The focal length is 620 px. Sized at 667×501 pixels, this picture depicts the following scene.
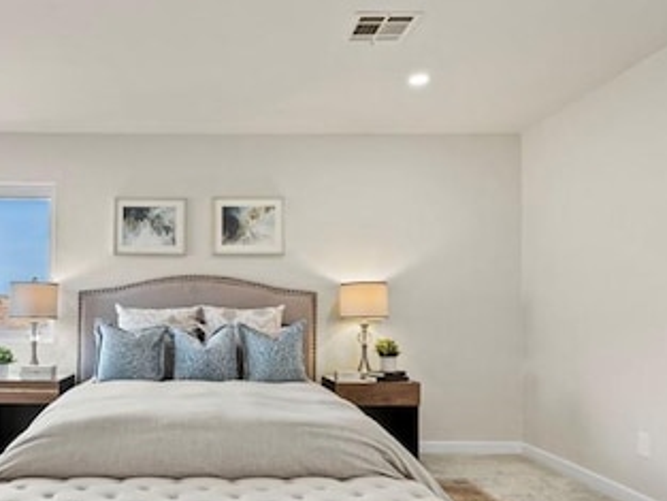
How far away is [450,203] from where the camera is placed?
5113 mm

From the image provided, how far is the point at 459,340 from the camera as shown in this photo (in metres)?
5.01

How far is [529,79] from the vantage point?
407cm

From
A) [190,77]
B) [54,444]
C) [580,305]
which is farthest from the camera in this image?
[580,305]

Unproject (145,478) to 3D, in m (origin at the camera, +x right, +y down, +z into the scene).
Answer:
(-0.70, 0.85, 2.16)

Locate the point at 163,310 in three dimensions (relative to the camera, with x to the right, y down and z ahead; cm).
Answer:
(-126, 44, 441)

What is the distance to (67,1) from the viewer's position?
8.86 ft

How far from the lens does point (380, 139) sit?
5.07 metres

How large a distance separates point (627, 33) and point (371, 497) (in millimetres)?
2674

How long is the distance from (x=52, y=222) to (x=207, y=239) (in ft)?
3.99

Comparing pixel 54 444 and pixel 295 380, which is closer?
pixel 54 444

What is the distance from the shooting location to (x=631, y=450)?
3751mm

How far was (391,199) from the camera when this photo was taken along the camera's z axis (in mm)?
5041

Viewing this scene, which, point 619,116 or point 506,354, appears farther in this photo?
point 506,354

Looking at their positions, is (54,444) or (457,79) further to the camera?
(457,79)

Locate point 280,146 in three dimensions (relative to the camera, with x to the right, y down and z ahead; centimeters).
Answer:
(-44, -79, 494)

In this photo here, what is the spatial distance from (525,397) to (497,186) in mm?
1633

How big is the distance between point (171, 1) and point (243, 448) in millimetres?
1947

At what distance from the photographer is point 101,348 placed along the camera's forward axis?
13.1ft

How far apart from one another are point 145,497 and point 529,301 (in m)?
3.74

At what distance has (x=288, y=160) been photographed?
4.94 metres

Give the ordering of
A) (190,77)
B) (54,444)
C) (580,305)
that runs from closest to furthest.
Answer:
1. (54,444)
2. (190,77)
3. (580,305)

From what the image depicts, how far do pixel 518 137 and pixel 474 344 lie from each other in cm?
163
